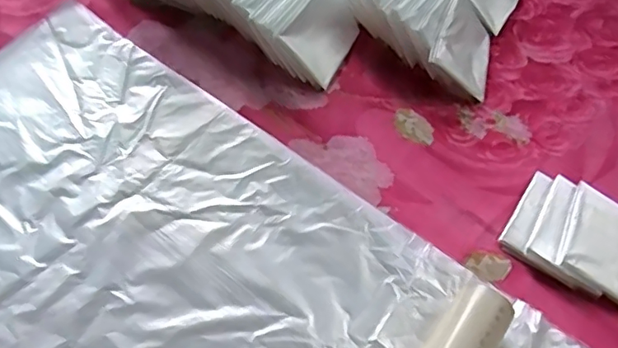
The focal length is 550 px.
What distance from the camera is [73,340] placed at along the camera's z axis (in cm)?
34.8

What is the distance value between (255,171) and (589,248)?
26.1cm

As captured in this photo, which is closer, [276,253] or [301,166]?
[276,253]

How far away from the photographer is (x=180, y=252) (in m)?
0.390

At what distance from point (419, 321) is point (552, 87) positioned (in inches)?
11.11

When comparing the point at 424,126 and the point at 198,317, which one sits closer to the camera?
the point at 198,317

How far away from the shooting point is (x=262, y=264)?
0.396 metres

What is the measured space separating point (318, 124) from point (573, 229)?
8.59 inches

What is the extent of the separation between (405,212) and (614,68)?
0.946 feet

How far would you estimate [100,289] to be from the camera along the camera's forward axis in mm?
369

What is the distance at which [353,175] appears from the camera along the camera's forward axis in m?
0.451

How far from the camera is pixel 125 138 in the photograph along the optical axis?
1.426ft

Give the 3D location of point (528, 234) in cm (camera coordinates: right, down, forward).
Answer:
(17.1, 4.7, 43.2)

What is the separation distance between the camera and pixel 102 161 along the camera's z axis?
0.422m

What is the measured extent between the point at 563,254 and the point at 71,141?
15.10 inches

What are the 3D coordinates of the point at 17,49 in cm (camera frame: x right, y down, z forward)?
(-24.0, -10.3, 45.9)

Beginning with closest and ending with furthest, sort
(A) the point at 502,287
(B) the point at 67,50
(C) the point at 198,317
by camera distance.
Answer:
(C) the point at 198,317 < (A) the point at 502,287 < (B) the point at 67,50

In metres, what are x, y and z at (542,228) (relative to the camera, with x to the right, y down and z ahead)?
(0.182, 0.043, 0.431)

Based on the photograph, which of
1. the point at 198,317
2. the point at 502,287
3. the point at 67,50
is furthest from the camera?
the point at 67,50

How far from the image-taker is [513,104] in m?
0.513

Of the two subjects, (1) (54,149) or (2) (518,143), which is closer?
(1) (54,149)

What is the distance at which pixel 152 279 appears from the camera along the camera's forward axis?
379 mm

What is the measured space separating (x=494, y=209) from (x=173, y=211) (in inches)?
9.96
